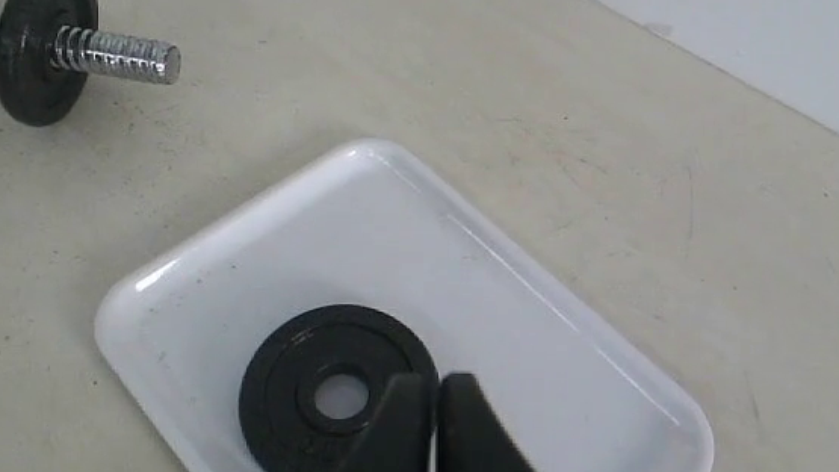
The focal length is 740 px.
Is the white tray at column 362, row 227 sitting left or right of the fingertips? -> Left
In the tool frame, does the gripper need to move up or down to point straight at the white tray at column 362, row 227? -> Down
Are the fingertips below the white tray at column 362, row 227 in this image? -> Yes
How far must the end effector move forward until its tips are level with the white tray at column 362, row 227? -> 11.7 in
